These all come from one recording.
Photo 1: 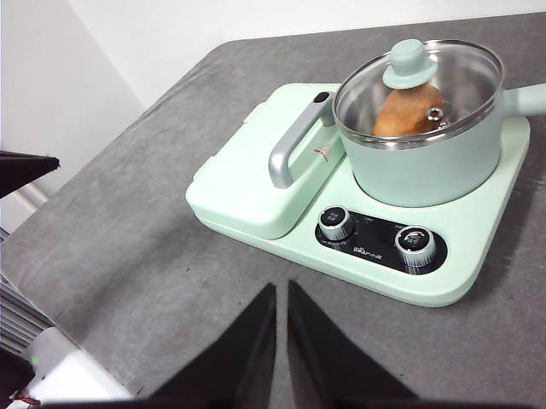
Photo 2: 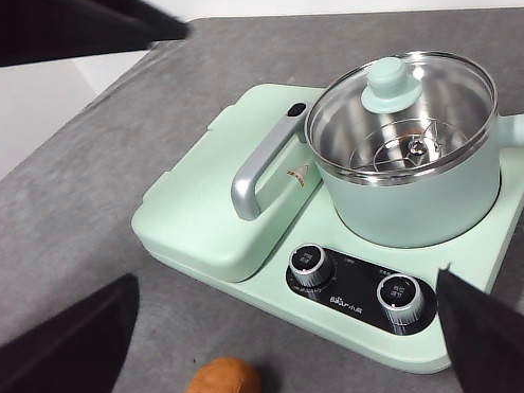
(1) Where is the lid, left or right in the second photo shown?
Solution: right
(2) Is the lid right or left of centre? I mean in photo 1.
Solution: right
